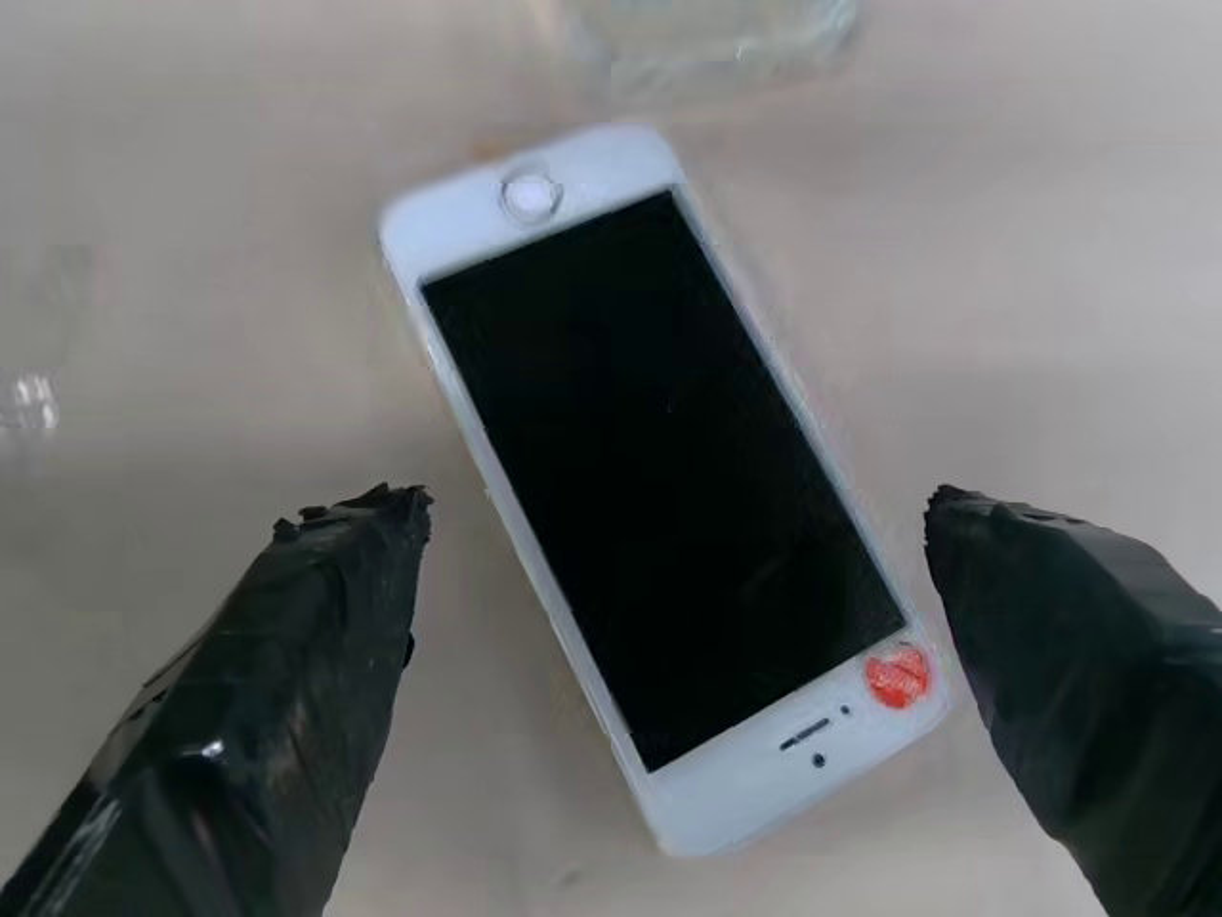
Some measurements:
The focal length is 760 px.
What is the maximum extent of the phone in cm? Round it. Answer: 12 cm
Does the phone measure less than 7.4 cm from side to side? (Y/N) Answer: Y
